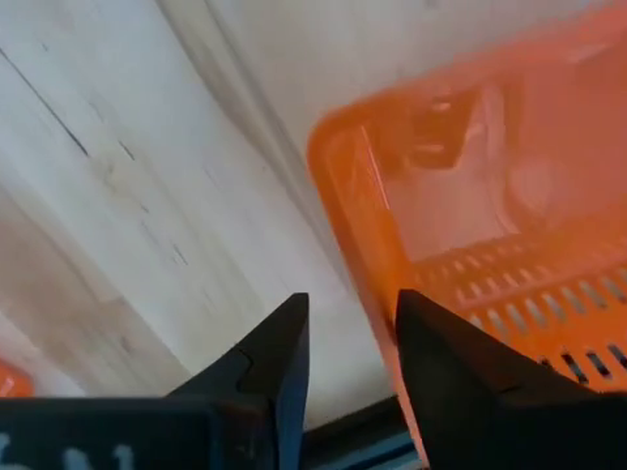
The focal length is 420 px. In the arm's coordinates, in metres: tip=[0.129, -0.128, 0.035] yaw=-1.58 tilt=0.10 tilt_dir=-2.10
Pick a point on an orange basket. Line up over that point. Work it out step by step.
Orange basket: at (517, 176)
Spot straight below the gripper: (331, 236)
Gap right in the picture ≈ 0.067 m
Gap up in the picture ≈ 0.021 m
Picture right, in the arm's axes = (cos(yaw), sin(yaw)) = (cos(-1.58), sin(-1.58)) = (-0.009, -1.000)
Picture up, in the arm's axes = (-sin(yaw), cos(yaw)) = (1.000, -0.009)
Move = gap right · picture right + gap up · picture up = 0.067 · (-0.009, -1.000) + 0.021 · (1.000, -0.009) = (0.020, -0.067) m
Target = tip + move = (0.129, -0.128) + (0.020, -0.067) = (0.149, -0.195) m
Distance to move = √(0.020² + (-0.067)²) = 0.070 m
Lined up before moving (within 0.02 m)? 0.070 ≥ 0.02, so no
